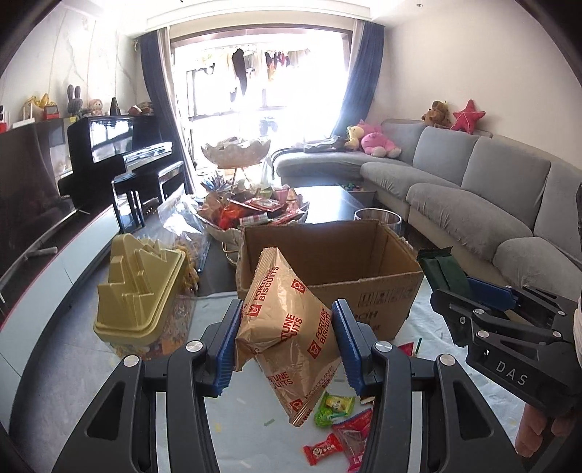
depth of the open brown cardboard box at (378, 262) (meters): 0.37
the spot at pixel (179, 142) depth estimate (meters): 2.14
closer: the gold lid at (140, 287) or the spot at pixel (434, 93): gold lid at (140, 287)
the spot at pixel (366, 69) camera range (meters): 2.00
sensor-to-spot at pixel (179, 154) distance (meters): 2.19
d(the gold lid at (140, 287), the spot at pixel (115, 330)) (meters): 0.07
